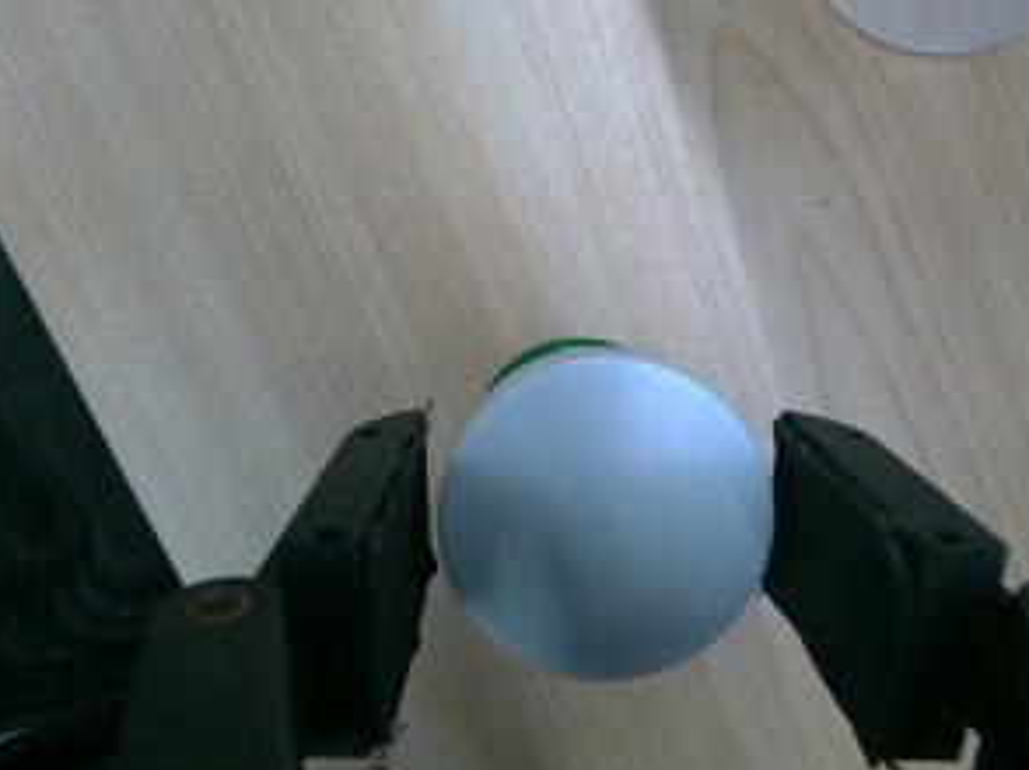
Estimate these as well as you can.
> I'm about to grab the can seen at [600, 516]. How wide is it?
Approx. 0.037 m
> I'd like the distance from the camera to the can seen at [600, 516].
Approx. 0.084 m
